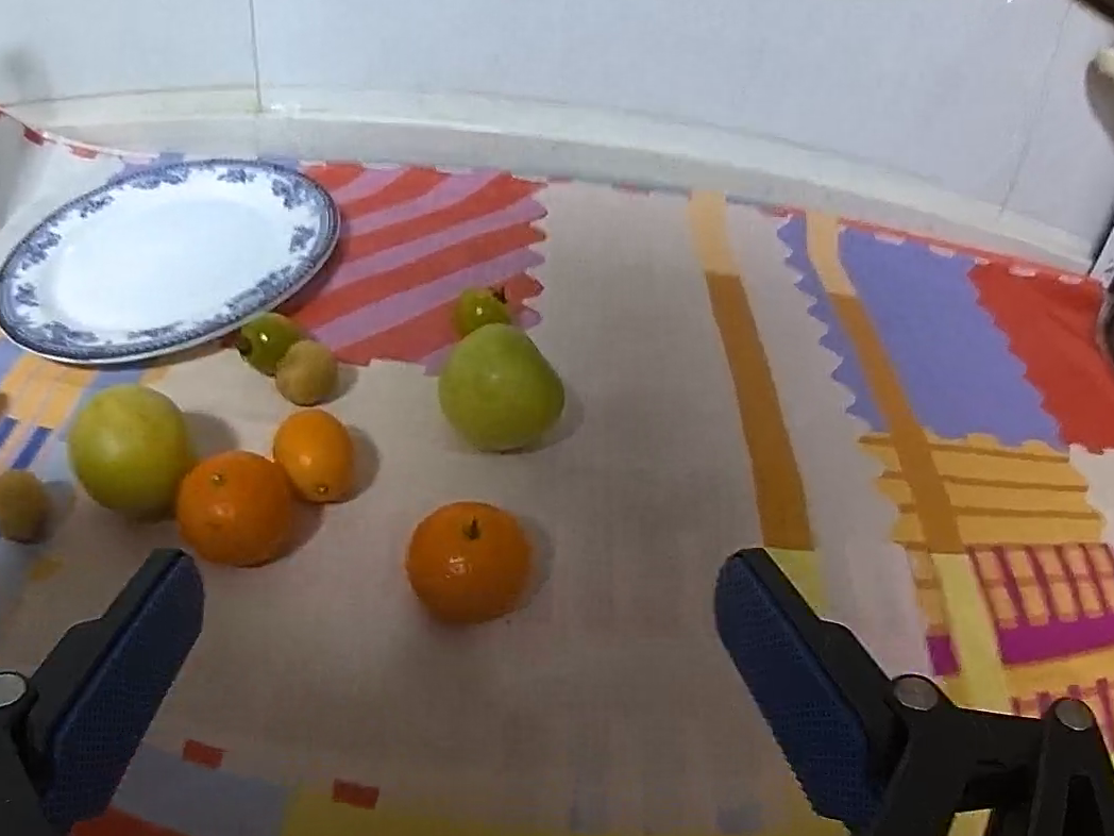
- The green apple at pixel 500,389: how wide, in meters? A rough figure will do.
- About 0.04 m.
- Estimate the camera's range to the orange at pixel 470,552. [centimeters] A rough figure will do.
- About 19 cm.
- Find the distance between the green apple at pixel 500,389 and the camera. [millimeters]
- Around 242 mm.
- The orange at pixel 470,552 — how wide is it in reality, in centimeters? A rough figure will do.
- 4 cm or so.
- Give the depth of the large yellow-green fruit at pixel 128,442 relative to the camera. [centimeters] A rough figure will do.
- Estimated at 21 cm.
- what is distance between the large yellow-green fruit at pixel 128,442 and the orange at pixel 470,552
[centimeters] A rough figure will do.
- Around 13 cm, point to point.
